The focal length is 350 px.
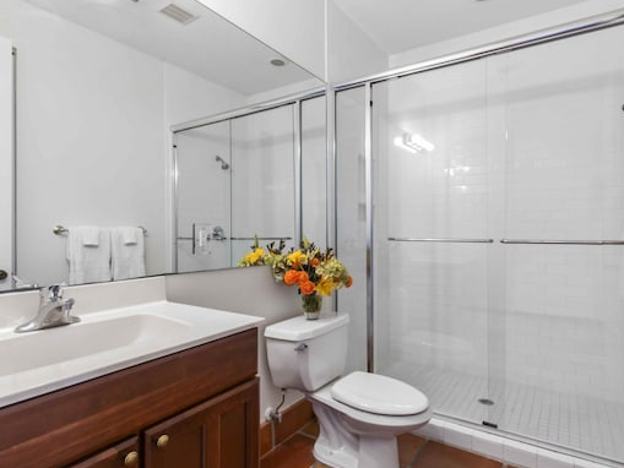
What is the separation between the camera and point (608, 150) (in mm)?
1974

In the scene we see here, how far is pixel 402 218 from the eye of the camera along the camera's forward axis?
258cm

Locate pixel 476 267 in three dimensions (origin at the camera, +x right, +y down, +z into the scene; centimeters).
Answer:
(112, 23, 230)

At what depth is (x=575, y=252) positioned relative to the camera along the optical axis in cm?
208

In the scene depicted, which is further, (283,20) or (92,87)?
(283,20)

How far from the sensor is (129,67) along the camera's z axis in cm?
130

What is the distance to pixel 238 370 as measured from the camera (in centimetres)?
107

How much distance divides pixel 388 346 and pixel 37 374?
2091mm

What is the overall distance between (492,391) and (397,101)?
6.63 feet

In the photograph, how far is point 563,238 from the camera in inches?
83.1

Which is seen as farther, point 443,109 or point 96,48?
point 443,109

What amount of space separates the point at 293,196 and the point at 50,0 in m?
1.23

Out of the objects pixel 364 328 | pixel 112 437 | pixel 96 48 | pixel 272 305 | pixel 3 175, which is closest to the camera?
pixel 112 437

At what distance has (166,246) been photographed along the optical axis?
4.57 feet

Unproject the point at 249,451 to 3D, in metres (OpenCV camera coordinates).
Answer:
(-0.19, 0.67, 1.09)

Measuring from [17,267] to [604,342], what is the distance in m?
2.80

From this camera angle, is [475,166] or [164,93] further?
[475,166]

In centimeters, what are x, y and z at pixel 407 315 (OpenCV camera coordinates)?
(72, 61, 255)

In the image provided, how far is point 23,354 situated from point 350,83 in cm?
198

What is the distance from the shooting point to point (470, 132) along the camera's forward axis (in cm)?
236

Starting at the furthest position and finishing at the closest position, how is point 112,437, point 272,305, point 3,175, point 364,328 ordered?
point 364,328 → point 272,305 → point 3,175 → point 112,437

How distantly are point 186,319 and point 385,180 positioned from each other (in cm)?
174

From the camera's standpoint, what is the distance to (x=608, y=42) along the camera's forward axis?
6.45ft
